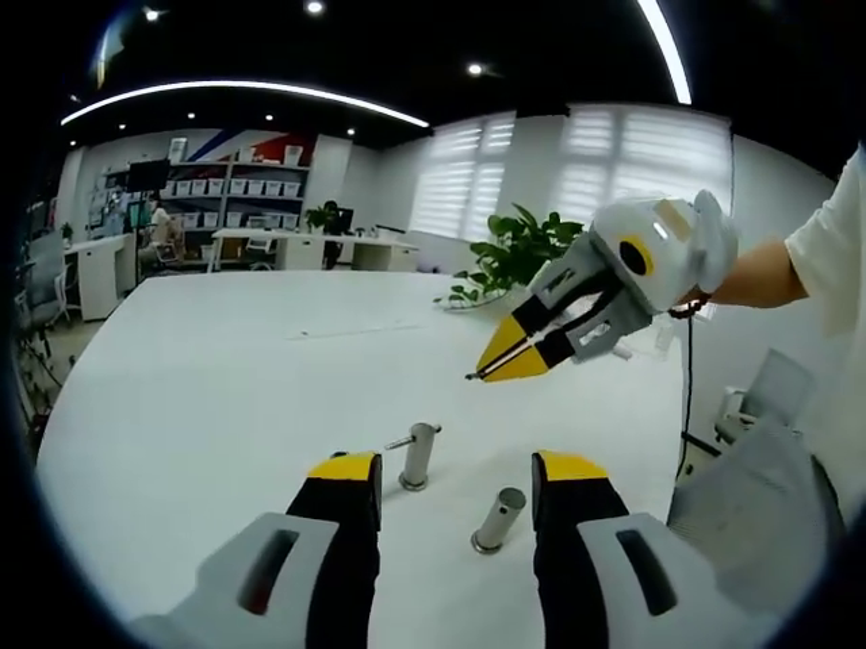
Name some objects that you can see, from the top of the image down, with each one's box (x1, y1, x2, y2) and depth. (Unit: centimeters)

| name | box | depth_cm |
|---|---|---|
| white window blind | [410, 114, 514, 241] | 349.2 |
| white storage bin | [246, 178, 264, 196] | 348.1 |
| white storage bin | [230, 178, 246, 195] | 325.8 |
| green potted plant | [434, 204, 583, 310] | 83.3 |
| white desk | [208, 229, 418, 273] | 247.6 |
| metal cylinder | [399, 423, 441, 491] | 21.9 |
| metal cylinder | [471, 487, 526, 554] | 15.4 |

